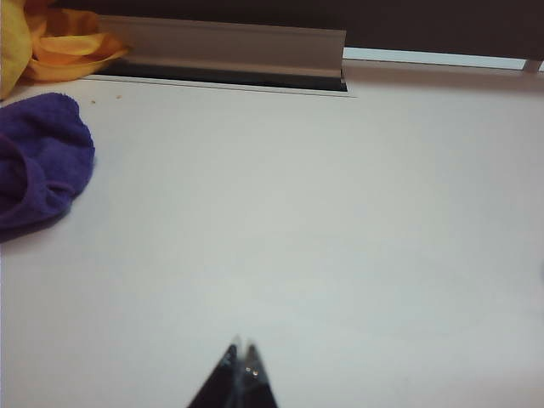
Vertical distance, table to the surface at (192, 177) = 0.0 centimeters
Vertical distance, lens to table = 20.2 centimeters
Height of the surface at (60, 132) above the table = 3.4 centimeters
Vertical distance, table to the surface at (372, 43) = 3.4 centimeters
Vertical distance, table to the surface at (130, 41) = 2.2 centimeters
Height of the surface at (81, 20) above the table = 5.1 centimeters
